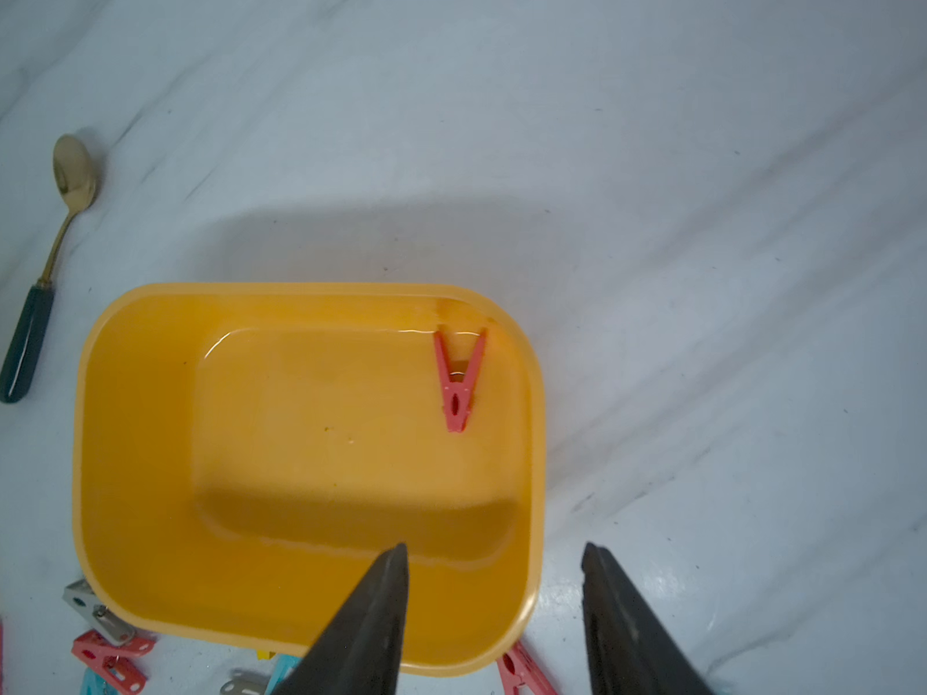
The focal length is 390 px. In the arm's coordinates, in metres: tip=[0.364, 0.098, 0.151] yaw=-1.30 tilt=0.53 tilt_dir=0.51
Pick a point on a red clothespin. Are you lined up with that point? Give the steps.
Red clothespin: at (106, 659)
Spot straight below the gripper: (524, 483)
Gap right in the picture ≈ -0.289 m
Gap up in the picture ≈ -0.139 m
Picture right, in the arm's axes = (cos(yaw), sin(yaw)) = (cos(-1.30), sin(-1.30)) = (0.267, -0.964)
Picture up, in the arm's axes = (-sin(yaw), cos(yaw)) = (0.964, 0.267)
Move = gap right × picture right + gap up × picture up = -0.289 × (0.267, -0.964) + (-0.139) × (0.964, 0.267) = (-0.211, 0.241) m
Target = tip + move = (0.364, 0.098) + (-0.211, 0.241) = (0.153, 0.339) m
Length of the move = √((-0.211)² + 0.241²) = 0.320 m
Lined up (within 0.02 m)? 0.320 ≥ 0.02, so no
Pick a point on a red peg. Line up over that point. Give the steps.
Red peg: at (519, 672)
Spot straight below the gripper: (524, 483)
Gap right in the picture ≈ -0.008 m
Gap up in the picture ≈ -0.113 m
Picture right, in the arm's axes = (cos(yaw), sin(yaw)) = (cos(-1.30), sin(-1.30)) = (0.267, -0.964)
Picture up, in the arm's axes = (-sin(yaw), cos(yaw)) = (0.964, 0.267)
Move = gap right × picture right + gap up × picture up = -0.008 × (0.267, -0.964) + (-0.113) × (0.964, 0.267) = (-0.111, -0.022) m
Target = tip + move = (0.364, 0.098) + (-0.111, -0.022) = (0.253, 0.076) m
Length of the move = √((-0.111)² + (-0.022)²) = 0.113 m
Already lined up (within 0.02 m)? 0.113 ≥ 0.02, so no
